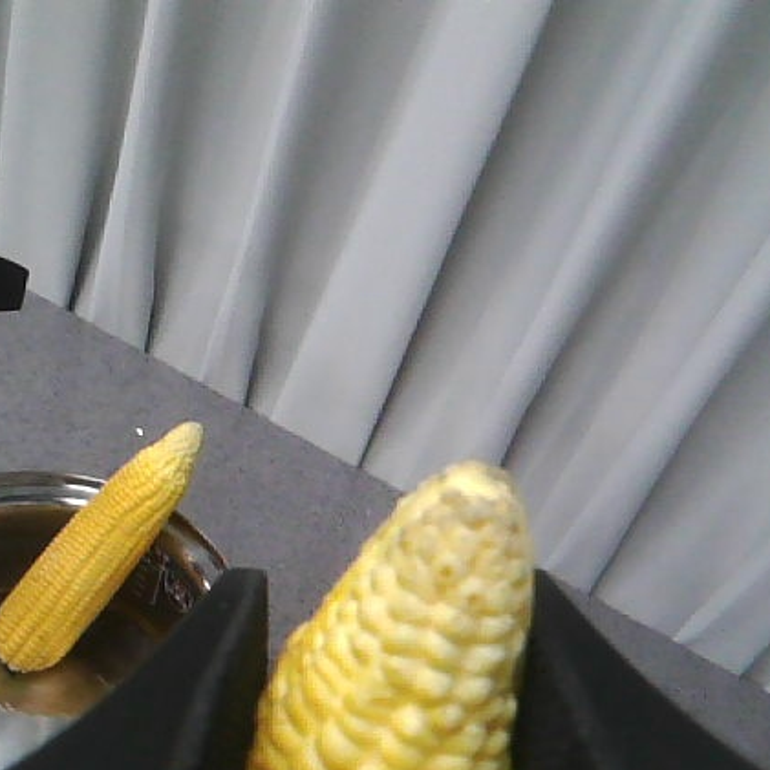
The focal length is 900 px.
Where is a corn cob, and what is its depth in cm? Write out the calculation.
Location: (72, 580)
Endpoints: (4, 663), (199, 426)
Apparent span = √((199 - 4)² + (663 - 426)²) = 307 px
True span ≈ 18.6 cm
Depth = focal length · true span / apparent span = 900 · 18.6 / 307 = 54.5 cm
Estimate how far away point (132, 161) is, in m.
0.785
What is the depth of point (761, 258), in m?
0.648
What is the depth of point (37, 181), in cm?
85.5
